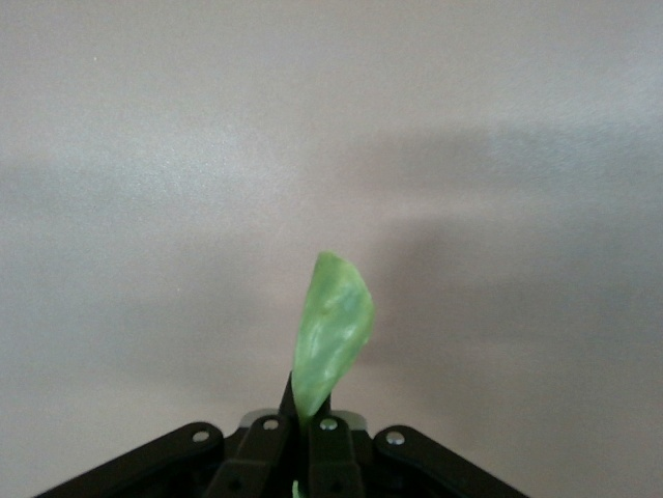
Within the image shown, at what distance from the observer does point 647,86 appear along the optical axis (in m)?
0.203

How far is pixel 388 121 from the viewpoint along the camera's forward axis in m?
0.213

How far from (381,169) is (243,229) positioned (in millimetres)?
84

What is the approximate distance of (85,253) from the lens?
0.776 ft

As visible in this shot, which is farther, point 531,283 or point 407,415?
point 407,415

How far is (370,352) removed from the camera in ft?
0.786

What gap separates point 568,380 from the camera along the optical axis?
237 mm

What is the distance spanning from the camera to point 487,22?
0.201 m

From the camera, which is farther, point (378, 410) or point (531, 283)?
point (378, 410)

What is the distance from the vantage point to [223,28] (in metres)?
0.207

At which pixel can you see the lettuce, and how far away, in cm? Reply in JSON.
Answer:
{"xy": [332, 332], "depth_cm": 13.9}

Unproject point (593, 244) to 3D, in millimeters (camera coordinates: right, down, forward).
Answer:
(143, -5, 220)

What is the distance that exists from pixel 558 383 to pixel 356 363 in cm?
12.1

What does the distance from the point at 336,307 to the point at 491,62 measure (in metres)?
0.155

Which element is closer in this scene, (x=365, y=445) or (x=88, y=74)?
(x=365, y=445)

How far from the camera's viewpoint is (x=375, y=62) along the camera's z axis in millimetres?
207

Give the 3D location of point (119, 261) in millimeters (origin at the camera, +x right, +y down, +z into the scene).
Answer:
(-127, 5, 236)

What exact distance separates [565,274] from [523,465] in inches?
4.90
